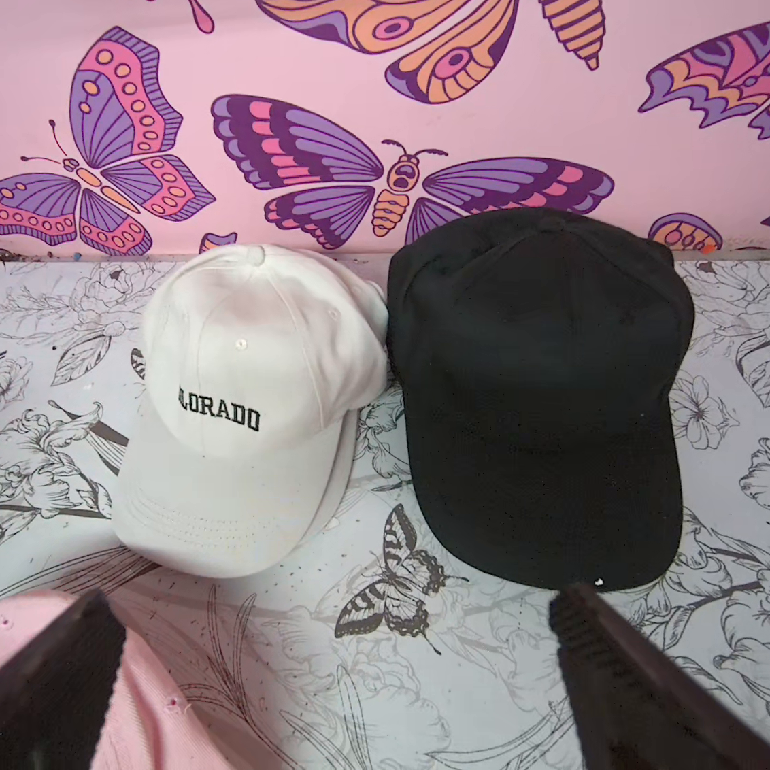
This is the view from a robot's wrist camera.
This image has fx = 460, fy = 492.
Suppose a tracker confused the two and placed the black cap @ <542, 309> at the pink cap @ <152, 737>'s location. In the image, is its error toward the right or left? left
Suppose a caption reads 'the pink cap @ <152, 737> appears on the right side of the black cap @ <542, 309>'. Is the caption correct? no
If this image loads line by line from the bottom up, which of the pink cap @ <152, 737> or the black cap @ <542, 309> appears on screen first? the pink cap
